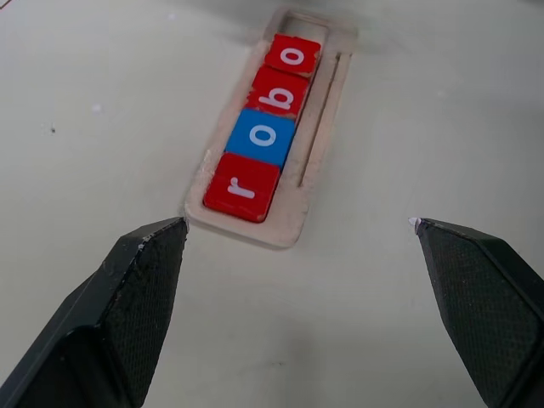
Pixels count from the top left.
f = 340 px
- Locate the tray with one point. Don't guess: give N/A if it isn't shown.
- (x=247, y=228)
